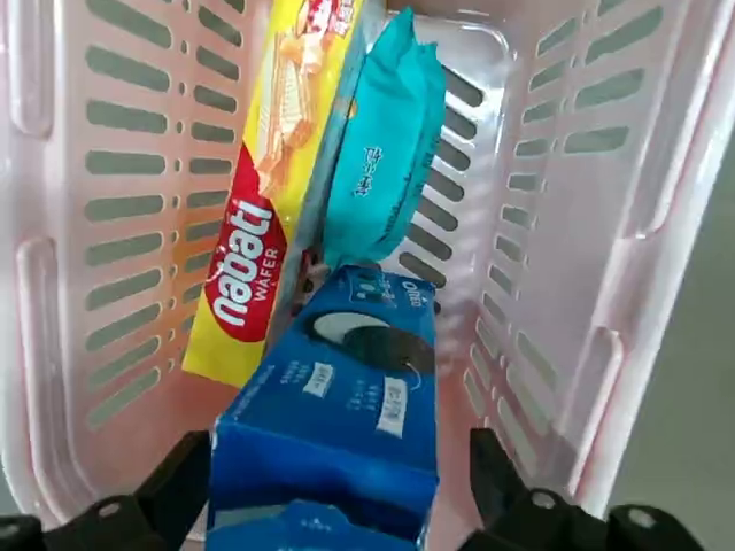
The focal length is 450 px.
| further back: the spot at (689,150) or the teal packet at (385,160) | teal packet at (385,160) |
| far object the blue cookie packet at (334,436) vs the spot at (579,20) | spot at (579,20) |
| camera-to-spot at (29,521) distance (millimetres) | 94 |
| viewer distance to the spot at (714,358) (millimetres) | 278 |
| the yellow wafer packet at (270,218) depth (from camera) (millimetres) | 181 |
| sensor-to-spot at (459,130) distance (millimetres) | 257 |
| the spot at (535,206) distance from lens (millimetres) | 199 |
